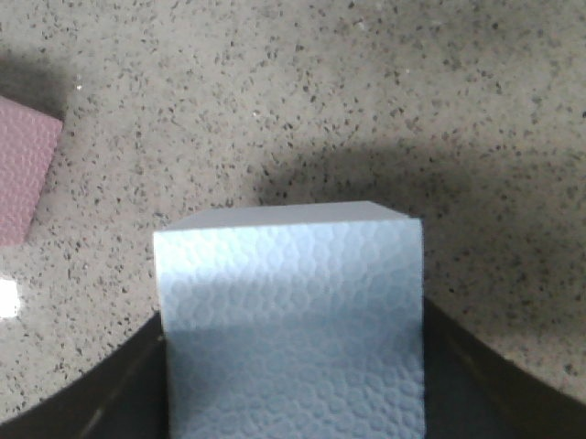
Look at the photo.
Input: For this image, determine the depth of point (27, 65). [cm]
Output: 20.6
Input: For this image, determine the depth of point (246, 155). [cm]
Output: 18.8
Input: For this image, determine the depth of point (169, 111). [cm]
Output: 19.4
Input: For this image, determine the depth of point (374, 426). [cm]
Output: 10.0
Input: For this image, determine the depth of point (104, 100). [cm]
Output: 20.0
